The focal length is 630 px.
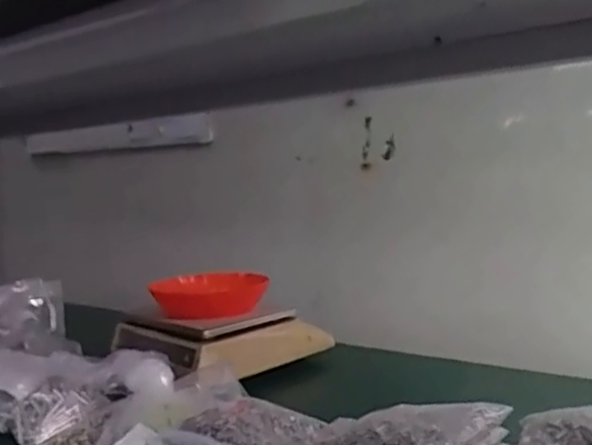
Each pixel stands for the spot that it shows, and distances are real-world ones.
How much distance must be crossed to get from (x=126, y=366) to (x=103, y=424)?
10.2cm

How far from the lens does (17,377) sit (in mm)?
929

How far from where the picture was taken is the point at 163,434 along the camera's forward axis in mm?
769

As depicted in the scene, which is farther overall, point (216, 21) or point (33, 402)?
point (33, 402)

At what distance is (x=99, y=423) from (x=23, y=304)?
47.8cm

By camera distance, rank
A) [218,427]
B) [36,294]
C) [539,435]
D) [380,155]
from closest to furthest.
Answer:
1. [539,435]
2. [218,427]
3. [36,294]
4. [380,155]

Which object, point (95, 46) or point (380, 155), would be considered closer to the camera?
point (95, 46)

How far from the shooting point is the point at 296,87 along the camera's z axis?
0.760m

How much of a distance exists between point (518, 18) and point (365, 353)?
0.800m

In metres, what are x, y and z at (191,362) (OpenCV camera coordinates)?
(-0.172, 0.229, 1.040)

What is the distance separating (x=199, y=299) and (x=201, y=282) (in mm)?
154

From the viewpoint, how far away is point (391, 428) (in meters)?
0.627

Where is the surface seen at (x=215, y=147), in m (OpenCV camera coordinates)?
(-0.337, -0.314, 2.648)

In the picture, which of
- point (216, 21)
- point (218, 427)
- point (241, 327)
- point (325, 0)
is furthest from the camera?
point (241, 327)

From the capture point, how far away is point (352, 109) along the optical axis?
2106 mm

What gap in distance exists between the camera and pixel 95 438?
31.61 inches

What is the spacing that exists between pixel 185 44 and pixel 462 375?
86.4cm

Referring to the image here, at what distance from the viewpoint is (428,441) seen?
0.586 m

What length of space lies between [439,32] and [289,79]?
0.218 m

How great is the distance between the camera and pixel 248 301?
114.1cm

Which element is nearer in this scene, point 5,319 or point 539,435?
point 539,435

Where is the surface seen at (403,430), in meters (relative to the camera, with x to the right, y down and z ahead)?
(0.105, 0.203, 0.622)

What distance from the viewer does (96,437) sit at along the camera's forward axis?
31.72 inches
